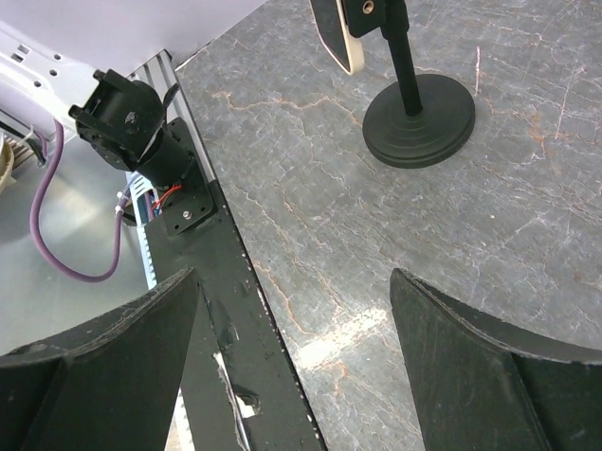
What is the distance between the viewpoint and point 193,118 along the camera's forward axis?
551mm

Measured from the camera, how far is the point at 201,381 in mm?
359

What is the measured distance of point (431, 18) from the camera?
0.446 metres

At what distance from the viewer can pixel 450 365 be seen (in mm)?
91

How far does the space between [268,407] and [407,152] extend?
0.894 feet

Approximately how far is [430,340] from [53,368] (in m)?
0.090

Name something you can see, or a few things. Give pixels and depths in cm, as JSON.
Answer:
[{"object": "black base rail", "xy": [226, 283], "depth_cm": 39.8}, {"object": "phone", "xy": [337, 30], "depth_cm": 26.4}]

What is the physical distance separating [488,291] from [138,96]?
38.2cm

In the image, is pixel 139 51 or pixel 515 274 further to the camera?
pixel 139 51

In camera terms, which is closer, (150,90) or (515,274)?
(515,274)

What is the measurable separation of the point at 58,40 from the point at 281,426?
0.673 m

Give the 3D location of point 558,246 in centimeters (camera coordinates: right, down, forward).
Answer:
(20.3, 1.7, 29.0)

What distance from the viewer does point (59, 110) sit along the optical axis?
0.355 metres

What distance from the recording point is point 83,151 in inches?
25.08

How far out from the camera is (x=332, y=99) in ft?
1.492

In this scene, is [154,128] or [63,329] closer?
[154,128]

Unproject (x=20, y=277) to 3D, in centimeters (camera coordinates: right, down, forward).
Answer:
(-42.7, 7.9, 55.5)

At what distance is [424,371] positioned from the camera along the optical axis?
0.111 metres
